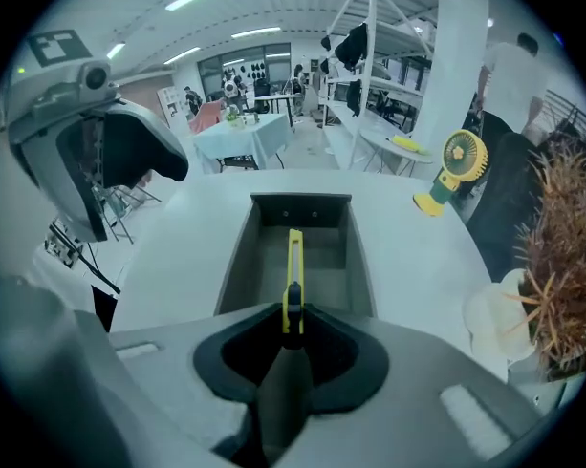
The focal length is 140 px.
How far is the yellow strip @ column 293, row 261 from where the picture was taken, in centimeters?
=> About 12.3 centimeters.
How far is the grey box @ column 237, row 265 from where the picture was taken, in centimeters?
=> About 11.7 centimeters.
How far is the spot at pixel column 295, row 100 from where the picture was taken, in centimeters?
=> About 329.2 centimeters.
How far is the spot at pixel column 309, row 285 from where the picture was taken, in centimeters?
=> About 14.0 centimeters.
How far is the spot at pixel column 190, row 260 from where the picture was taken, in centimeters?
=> About 16.5 centimeters.
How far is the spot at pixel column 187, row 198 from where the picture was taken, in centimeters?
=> About 24.9 centimeters.
